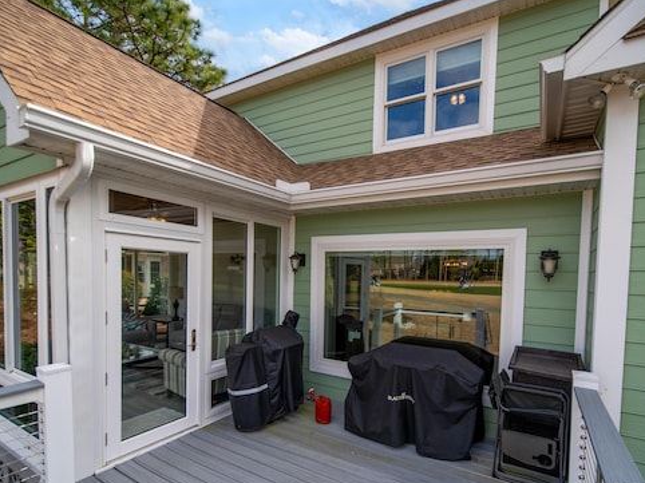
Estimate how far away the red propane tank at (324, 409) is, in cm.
377.9
